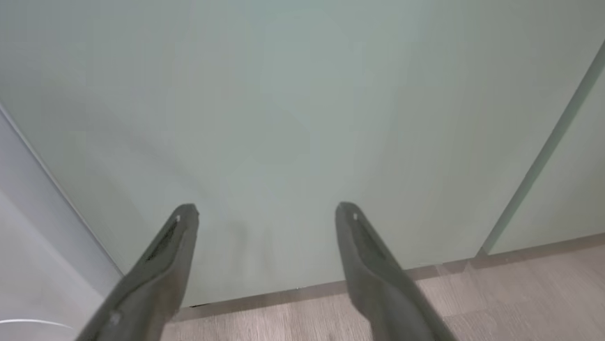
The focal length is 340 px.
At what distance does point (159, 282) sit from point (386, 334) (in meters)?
0.05

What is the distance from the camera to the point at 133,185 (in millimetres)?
259

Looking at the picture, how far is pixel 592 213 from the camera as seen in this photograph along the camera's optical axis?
447mm

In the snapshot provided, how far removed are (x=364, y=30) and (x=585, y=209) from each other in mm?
394

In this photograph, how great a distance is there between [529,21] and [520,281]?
0.44 metres

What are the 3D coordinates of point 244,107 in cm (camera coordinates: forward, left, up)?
(23.7, 4.0, 4.3)

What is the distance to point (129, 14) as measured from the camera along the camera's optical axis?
0.594 ft

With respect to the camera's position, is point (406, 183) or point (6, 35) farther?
point (406, 183)

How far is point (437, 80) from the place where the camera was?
26.0 centimetres

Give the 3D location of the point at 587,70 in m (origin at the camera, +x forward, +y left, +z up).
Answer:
(0.288, -0.223, 0.078)

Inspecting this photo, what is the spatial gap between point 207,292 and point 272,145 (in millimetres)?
224

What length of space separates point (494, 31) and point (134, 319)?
271mm

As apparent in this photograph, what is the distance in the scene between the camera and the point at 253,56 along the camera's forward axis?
8.43 inches

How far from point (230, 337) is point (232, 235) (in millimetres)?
228

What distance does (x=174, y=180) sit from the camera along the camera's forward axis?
0.27 meters

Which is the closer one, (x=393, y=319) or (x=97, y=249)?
(x=393, y=319)

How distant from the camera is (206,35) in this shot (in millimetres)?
199

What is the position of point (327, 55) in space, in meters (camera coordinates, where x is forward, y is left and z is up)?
(0.227, -0.016, 0.074)

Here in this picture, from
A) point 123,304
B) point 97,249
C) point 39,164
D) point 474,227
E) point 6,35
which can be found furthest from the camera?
point 474,227

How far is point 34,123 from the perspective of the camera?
0.680 feet

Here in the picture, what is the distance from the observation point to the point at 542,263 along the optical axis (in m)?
0.56

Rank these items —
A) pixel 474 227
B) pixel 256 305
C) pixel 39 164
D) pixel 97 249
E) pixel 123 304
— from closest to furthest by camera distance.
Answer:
pixel 123 304 → pixel 39 164 → pixel 97 249 → pixel 474 227 → pixel 256 305

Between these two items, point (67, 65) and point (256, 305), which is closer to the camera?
point (67, 65)
